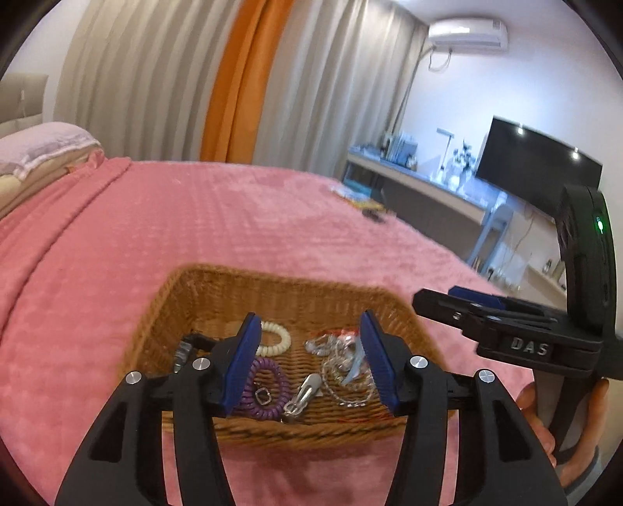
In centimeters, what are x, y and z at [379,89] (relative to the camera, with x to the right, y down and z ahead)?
(65.2, -161.5, 181.7)

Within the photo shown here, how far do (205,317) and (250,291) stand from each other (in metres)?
0.064

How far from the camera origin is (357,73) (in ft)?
5.453

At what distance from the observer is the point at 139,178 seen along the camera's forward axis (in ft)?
2.209

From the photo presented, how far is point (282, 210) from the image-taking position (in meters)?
0.656

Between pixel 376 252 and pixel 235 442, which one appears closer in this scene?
pixel 235 442

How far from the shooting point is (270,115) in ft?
5.323

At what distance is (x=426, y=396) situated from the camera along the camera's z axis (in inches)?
2.41

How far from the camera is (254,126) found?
160.5 cm

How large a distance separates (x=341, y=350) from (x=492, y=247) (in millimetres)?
1728

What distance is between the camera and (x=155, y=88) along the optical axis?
1.087 m

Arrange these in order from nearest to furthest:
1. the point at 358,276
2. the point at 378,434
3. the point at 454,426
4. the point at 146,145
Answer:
the point at 378,434
the point at 454,426
the point at 358,276
the point at 146,145

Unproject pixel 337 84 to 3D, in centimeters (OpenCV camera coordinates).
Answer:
(22.2, -150.6, 168.2)

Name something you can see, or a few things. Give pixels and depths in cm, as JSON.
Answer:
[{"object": "purple coil", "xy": [268, 389], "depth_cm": 18.6}, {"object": "basket", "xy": [273, 284], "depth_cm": 27.2}]

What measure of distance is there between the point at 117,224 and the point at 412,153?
7.470ft

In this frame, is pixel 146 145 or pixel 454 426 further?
pixel 146 145

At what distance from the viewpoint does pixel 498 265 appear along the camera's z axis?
4.472 feet

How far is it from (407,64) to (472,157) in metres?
1.281
